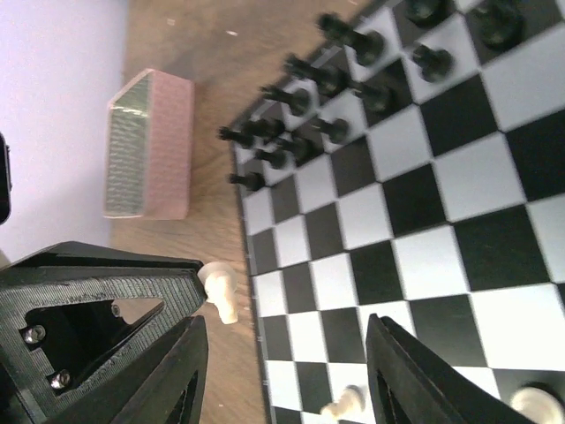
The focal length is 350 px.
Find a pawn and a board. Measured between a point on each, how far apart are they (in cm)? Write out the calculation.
Pawn: pixel (436, 62), depth: about 16.2 cm
Board: pixel (425, 223), depth: about 17.1 cm
Offset across the image: about 7.7 cm
Depth offset = 17.1 - 16.2 = 0.9 cm
Total distance = sqrt(offset across the image^2 + depth offset^2) = sqrt(7.7^2 + 0.9^2) = 7.8 cm
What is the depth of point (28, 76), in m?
0.603
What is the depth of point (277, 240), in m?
0.256
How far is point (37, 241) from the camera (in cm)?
62.1
